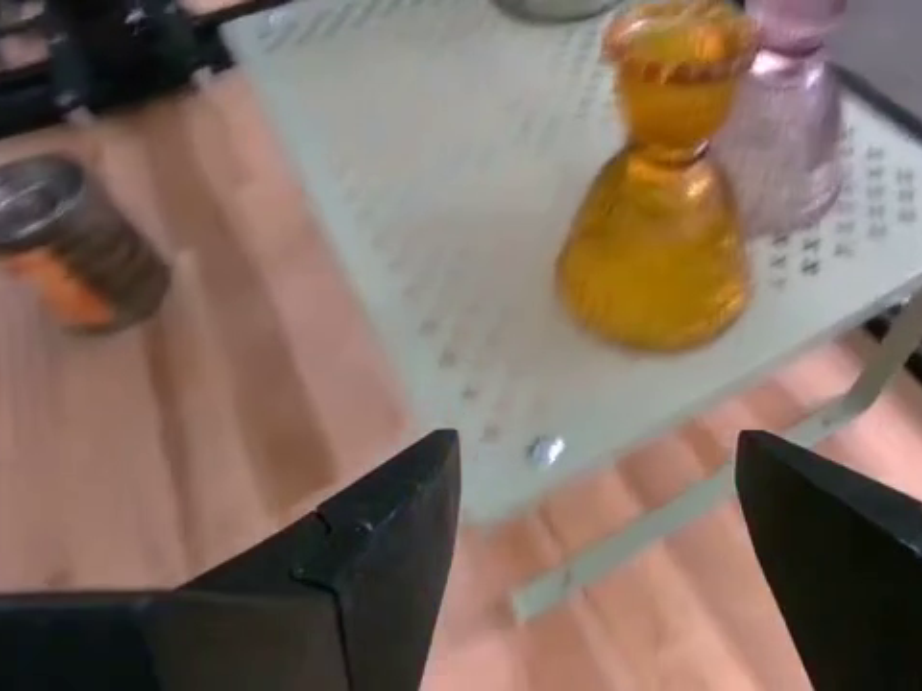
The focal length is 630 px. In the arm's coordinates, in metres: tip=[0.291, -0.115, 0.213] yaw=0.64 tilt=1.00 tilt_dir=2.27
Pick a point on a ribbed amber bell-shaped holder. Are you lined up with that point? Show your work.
Ribbed amber bell-shaped holder: at (652, 267)
Spot straight below the gripper: (617, 676)
Error right in the picture ≈ 0.016 m
Error up in the picture ≈ 0.084 m
Picture right, in the arm's axes = (cos(yaw), sin(yaw)) = (cos(0.64), sin(0.64)) = (0.802, 0.597)
Picture up, in the arm's axes = (-sin(yaw), cos(yaw)) = (-0.597, 0.802)
Move = error right * picture right + error up * picture up = 0.016 * (0.802, 0.597) + 0.084 * (-0.597, 0.802) = (-0.037, 0.077) m
Target = tip + move = (0.291, -0.115) + (-0.037, 0.077) = (0.254, -0.038) m
Distance to move = sqrt((-0.037)^2 + 0.077^2) = 0.085 m
Lined up (within 0.02 m)? 0.085 >= 0.02, so no
